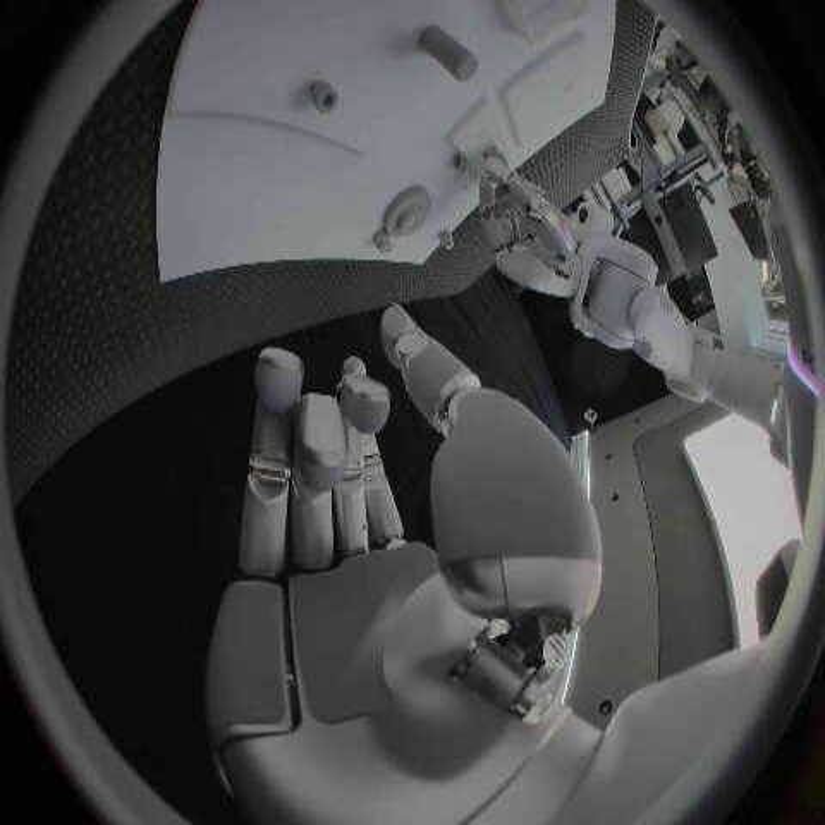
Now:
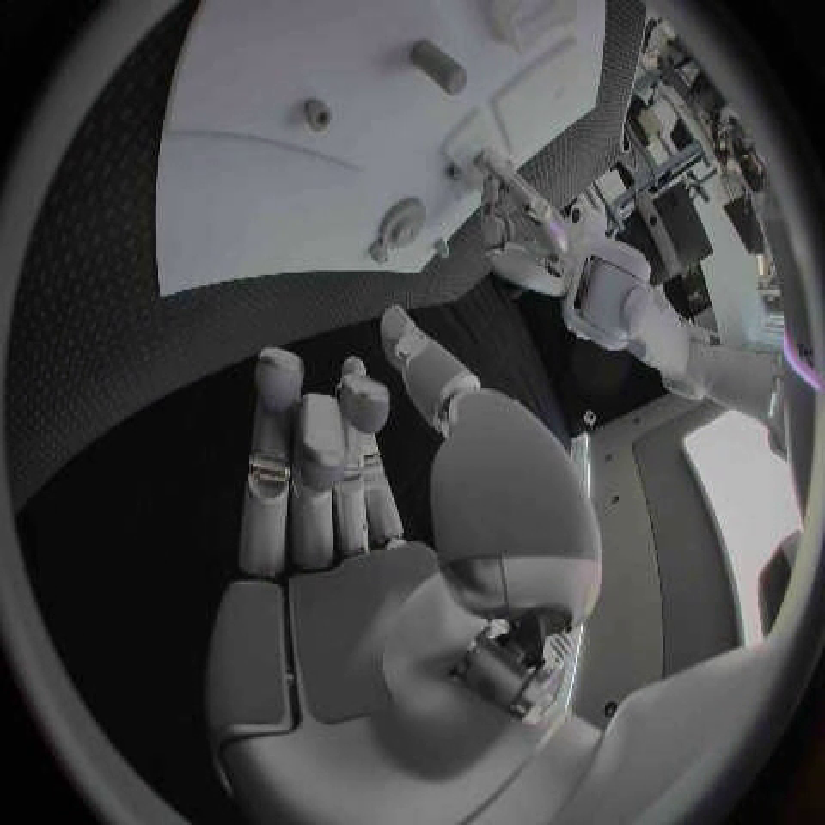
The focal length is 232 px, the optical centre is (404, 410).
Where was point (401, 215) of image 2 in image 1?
[405, 204]
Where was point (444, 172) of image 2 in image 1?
[450, 161]
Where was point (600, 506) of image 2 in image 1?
[600, 505]
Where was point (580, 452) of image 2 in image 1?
[579, 450]
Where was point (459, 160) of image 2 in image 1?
[466, 150]
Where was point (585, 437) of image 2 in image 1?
[585, 435]
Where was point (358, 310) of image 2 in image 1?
[360, 300]
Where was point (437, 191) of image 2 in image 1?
[443, 180]
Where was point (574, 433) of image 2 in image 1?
[575, 431]
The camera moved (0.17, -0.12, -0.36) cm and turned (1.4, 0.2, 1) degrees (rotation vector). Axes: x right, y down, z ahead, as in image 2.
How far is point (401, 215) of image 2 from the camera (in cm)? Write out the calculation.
Same point in image 1: (405, 204)
Lens distortion: too large to triangulate
Estimated depth ≈ 20.6 cm
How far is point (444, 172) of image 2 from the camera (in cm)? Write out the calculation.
Same point in image 1: (450, 161)
Lens distortion: too large to triangulate
Estimated depth ≈ 19.2 cm
